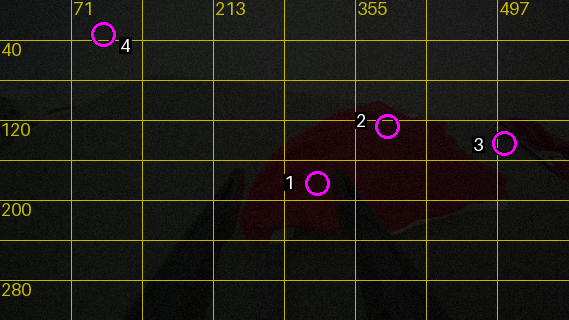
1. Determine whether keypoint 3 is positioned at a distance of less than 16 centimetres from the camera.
no
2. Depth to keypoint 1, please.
16.1 centimetres
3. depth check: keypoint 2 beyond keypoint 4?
no
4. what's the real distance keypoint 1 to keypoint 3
44.0 centimetres
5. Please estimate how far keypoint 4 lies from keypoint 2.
69.0 centimetres
